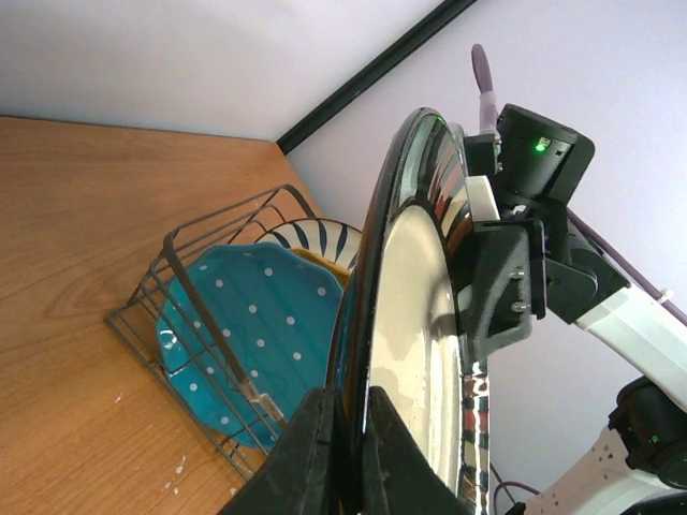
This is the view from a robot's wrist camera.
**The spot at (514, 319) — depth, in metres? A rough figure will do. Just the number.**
0.23

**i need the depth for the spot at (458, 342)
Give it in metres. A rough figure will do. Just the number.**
0.23

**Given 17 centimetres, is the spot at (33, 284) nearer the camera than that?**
No.

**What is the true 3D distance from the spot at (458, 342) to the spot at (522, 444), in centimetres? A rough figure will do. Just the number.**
79

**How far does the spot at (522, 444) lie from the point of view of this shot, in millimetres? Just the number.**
869

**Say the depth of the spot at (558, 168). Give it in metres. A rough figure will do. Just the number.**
0.30

